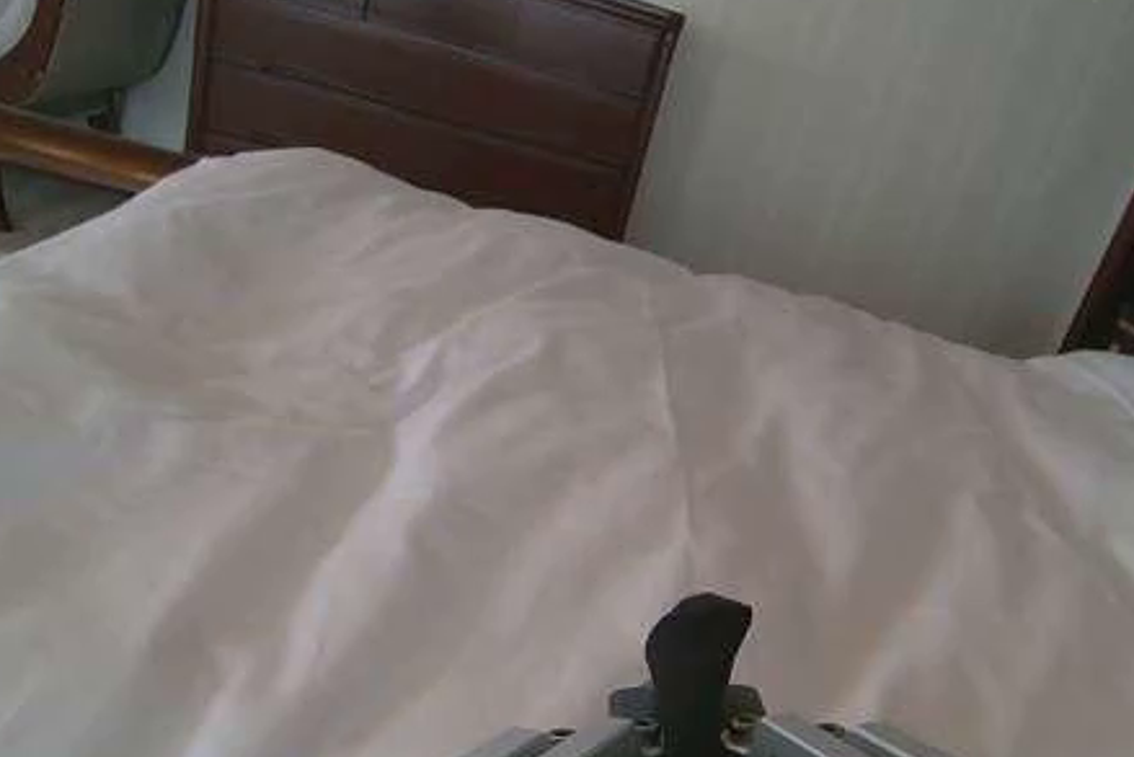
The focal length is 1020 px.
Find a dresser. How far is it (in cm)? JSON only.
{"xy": [489, 76], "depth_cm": 253.8}
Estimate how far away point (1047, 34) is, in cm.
301.1
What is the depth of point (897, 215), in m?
3.23
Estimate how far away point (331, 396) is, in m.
0.67
